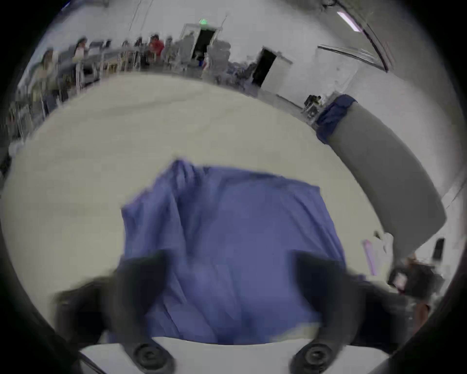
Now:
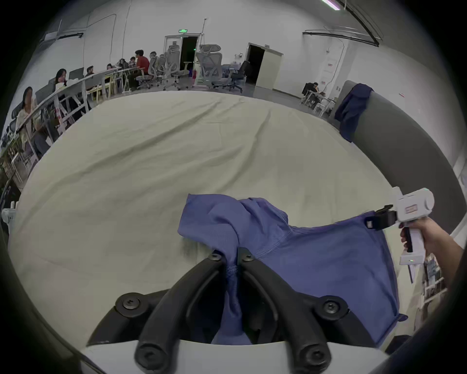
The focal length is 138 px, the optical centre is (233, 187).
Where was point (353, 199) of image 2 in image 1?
[296, 168]
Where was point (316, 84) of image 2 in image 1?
[319, 97]
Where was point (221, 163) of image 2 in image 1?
[193, 122]
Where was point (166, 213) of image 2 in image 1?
[152, 135]
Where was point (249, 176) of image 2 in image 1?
[208, 131]
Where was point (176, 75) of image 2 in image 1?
[186, 64]
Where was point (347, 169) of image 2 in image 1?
[303, 153]
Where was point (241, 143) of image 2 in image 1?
[212, 116]
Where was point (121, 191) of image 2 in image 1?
[129, 124]
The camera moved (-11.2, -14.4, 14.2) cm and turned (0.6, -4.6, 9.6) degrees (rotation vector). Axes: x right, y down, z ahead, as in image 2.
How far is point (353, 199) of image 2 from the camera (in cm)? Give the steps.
In image 1: (296, 168)
Lens distortion: too large to triangulate
Depth ≈ 32.4 cm
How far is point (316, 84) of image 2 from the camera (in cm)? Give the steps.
In image 1: (319, 97)
Lens distortion: too large to triangulate
Depth ≈ 436.6 cm
